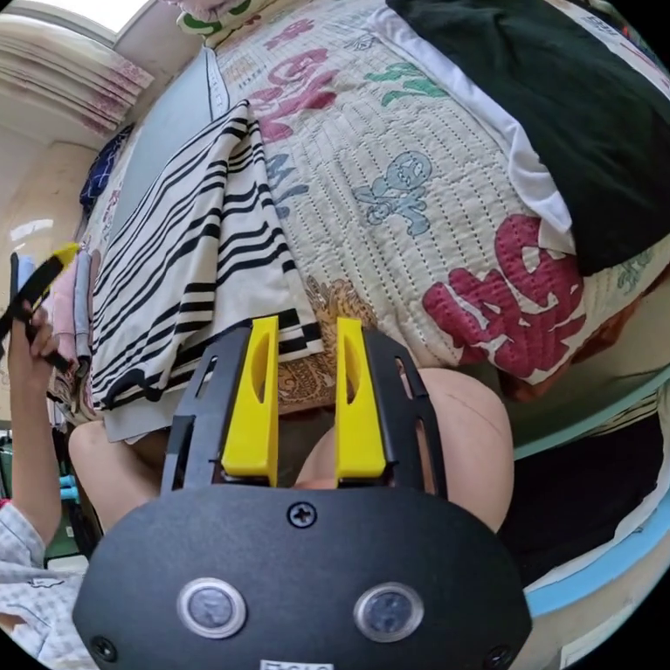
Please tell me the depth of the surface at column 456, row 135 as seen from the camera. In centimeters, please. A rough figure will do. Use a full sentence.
The distance from the camera to the surface at column 456, row 135 is 24 cm.
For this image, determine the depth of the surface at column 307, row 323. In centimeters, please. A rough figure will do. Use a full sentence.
The camera is separated from the surface at column 307, row 323 by 31 cm.
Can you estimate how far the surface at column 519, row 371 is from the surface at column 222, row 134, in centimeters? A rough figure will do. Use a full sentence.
The estimated distance from the surface at column 519, row 371 to the surface at column 222, row 134 is 65 cm.
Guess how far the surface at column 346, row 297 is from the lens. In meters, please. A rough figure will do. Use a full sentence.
The surface at column 346, row 297 appears at a camera distance of 0.30 m.
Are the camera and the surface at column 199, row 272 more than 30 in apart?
no
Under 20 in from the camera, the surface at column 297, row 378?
yes
